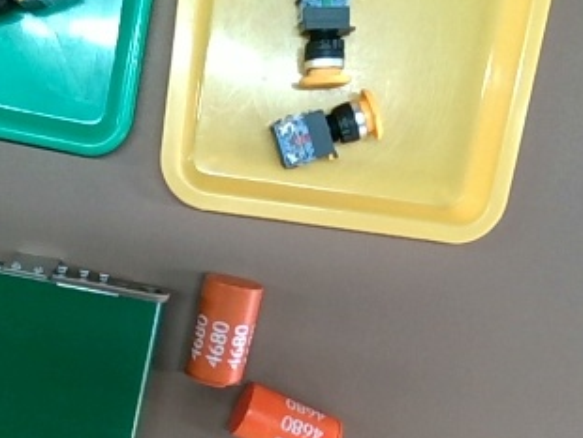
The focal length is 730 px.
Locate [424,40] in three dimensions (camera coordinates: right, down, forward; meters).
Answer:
(0.099, -0.133, 0.575)

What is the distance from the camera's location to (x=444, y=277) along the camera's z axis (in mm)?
599

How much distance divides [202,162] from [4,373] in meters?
0.211

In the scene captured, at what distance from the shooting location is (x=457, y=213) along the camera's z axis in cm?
58.2

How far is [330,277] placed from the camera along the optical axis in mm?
585

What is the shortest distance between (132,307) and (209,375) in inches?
3.39

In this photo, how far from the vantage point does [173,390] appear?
0.576 m

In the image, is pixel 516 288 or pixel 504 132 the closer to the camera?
pixel 504 132

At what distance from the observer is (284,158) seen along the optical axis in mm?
554

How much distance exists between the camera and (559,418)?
0.629 metres

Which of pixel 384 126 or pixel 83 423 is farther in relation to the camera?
pixel 384 126

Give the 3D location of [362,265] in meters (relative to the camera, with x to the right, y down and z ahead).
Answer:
(0.056, 0.039, 0.588)

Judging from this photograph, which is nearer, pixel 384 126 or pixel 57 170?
pixel 57 170

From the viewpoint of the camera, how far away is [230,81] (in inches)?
21.92

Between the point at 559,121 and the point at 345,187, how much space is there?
0.177m

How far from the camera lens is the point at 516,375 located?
0.618m

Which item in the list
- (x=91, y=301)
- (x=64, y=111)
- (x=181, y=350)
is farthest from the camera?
(x=181, y=350)

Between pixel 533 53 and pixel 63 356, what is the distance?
0.405 metres

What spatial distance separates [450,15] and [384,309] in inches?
9.06

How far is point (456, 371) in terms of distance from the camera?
61.0 centimetres

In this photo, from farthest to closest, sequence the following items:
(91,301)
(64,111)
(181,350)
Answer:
(181,350) > (64,111) > (91,301)

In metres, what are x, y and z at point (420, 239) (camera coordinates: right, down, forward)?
(0.102, 0.018, 0.591)
